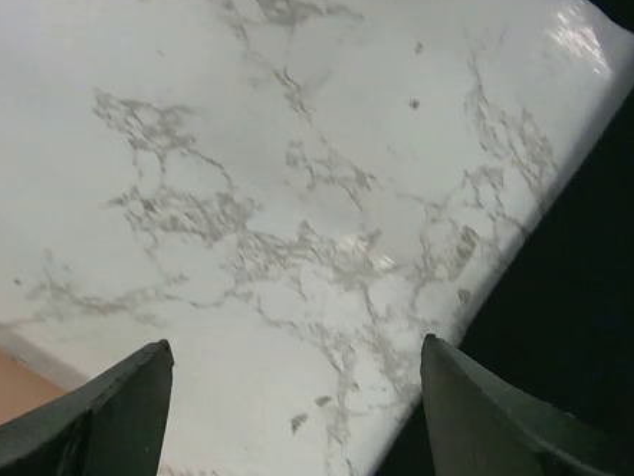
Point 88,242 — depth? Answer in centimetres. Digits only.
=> 28.8
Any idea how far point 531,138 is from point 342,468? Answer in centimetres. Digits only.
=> 19.5
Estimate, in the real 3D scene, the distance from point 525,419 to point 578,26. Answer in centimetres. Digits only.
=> 20.0
